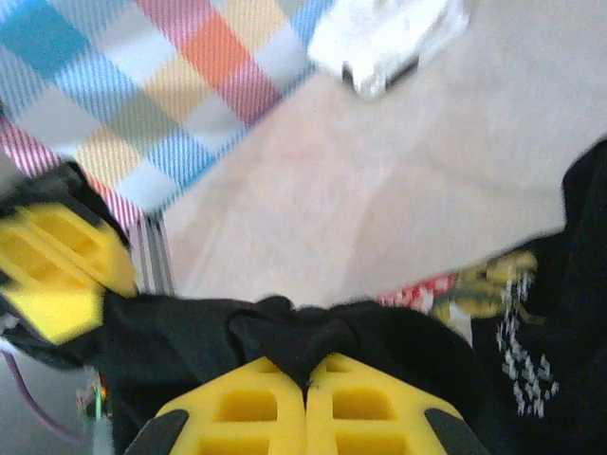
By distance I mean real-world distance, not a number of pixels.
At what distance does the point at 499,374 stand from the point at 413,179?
223 mm

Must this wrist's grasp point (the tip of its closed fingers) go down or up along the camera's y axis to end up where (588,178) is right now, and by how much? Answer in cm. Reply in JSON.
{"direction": "up", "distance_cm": 7.2}

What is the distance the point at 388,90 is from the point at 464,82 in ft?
0.33

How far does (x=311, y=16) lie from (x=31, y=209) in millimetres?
611

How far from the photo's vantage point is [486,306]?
0.24 meters

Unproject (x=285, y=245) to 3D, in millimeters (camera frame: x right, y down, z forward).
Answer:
(-16, 20, 446)

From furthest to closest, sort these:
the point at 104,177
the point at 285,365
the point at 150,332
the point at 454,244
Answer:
the point at 104,177, the point at 454,244, the point at 150,332, the point at 285,365

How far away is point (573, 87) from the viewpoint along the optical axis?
0.34m

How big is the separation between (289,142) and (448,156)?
254 millimetres

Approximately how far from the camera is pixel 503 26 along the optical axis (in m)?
0.44

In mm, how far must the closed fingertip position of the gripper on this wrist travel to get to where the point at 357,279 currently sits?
276

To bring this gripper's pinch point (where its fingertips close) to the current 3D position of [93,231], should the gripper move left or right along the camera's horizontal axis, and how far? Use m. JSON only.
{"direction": "left", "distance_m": 0.100}

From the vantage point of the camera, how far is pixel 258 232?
0.49 meters

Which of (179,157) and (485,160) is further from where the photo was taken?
(179,157)

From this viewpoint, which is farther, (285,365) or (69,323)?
(69,323)

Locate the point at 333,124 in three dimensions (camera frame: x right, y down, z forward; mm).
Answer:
(48, -147, 526)

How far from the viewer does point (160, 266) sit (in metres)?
0.60

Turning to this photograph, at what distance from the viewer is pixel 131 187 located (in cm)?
68.6

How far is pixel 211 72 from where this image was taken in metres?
0.63

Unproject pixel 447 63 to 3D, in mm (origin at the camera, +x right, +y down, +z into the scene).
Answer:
(183, -206, 458)

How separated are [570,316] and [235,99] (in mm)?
607

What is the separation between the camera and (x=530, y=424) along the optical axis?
199 mm

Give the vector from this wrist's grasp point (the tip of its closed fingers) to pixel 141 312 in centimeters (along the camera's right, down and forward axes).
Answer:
(-6.6, -0.1, 5.9)

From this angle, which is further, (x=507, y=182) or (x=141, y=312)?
(x=507, y=182)

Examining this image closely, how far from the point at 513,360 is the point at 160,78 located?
61.7cm

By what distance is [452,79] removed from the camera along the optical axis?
1.437 ft

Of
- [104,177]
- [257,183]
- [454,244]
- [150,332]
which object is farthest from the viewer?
[104,177]
